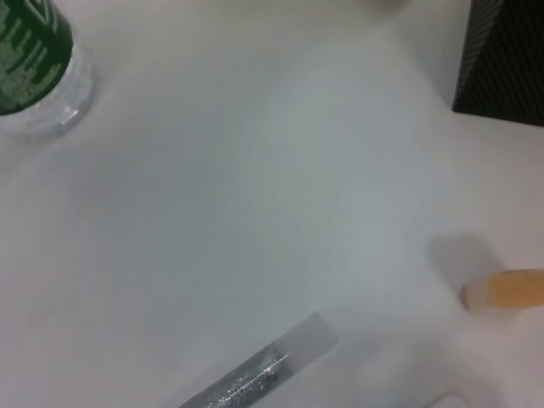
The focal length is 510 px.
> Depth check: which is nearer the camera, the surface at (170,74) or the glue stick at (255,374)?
the glue stick at (255,374)
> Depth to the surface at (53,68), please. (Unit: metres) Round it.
~0.21 m
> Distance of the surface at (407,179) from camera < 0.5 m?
yes
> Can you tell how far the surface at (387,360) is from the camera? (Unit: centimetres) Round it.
~20 cm
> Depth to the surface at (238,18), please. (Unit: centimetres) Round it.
~25 cm
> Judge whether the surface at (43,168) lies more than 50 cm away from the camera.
no
